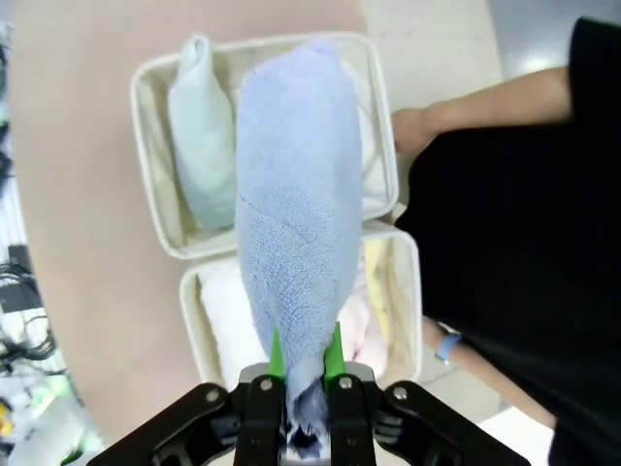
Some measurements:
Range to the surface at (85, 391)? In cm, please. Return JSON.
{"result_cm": 50.3}

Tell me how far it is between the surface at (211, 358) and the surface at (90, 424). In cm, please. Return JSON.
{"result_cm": 55.6}

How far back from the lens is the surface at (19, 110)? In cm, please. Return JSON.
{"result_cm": 39.6}

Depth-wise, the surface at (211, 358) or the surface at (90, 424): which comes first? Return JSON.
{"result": "surface at (211, 358)"}

